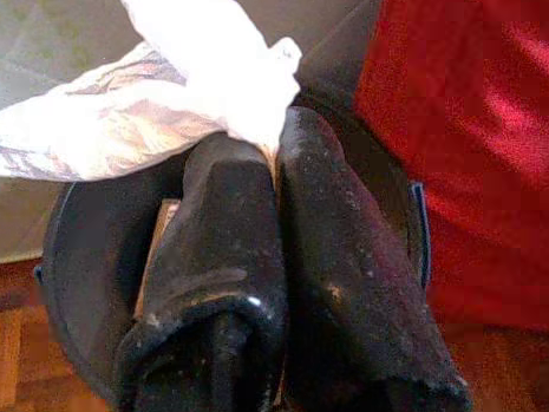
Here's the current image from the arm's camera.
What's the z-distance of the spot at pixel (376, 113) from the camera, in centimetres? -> 34.3
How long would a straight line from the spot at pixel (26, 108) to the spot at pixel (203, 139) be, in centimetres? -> 4.5
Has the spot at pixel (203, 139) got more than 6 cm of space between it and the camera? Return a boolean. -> True
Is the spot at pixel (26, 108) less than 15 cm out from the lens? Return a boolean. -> True
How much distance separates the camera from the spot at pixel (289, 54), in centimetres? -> 9.5
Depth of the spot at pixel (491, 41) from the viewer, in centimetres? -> 23.3
